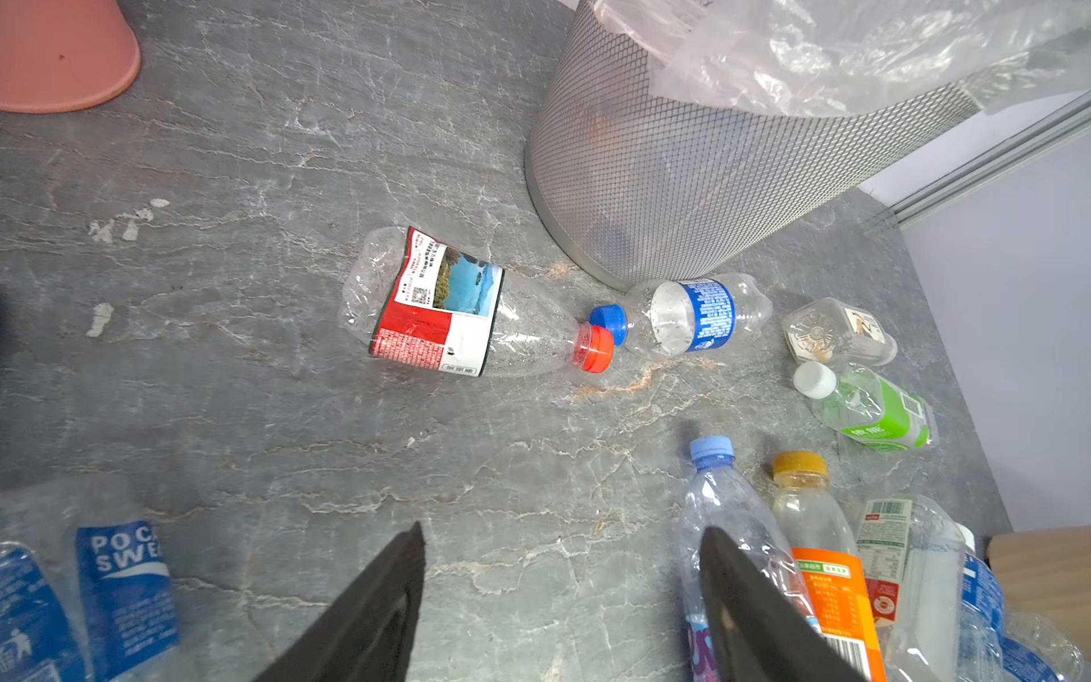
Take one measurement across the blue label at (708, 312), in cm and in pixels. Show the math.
Real size ≈ 5.4 cm
Endpoints: (704, 279), (714, 347)
Size in the image = √((714 - 704)² + (347 - 279)²) = 69 px
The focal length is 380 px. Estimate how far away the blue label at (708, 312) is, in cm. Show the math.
Depth = focal length × real size / size in the image = 380 × 5.4 / 69 = 29.7 cm
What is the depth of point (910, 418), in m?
0.381
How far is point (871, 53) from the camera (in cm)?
14.5
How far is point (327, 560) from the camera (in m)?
0.198
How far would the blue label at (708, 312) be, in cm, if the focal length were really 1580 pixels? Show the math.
Depth = focal length × real size / size in the image = 1580 × 5.4 / 69 = 123.7 cm
